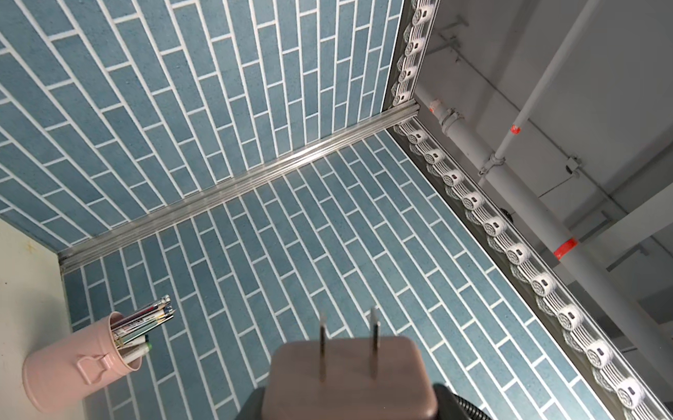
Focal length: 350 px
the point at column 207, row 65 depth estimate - 0.60 m.
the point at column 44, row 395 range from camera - 0.50 m.
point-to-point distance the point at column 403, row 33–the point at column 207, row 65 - 0.44 m.
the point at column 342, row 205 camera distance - 0.84 m.
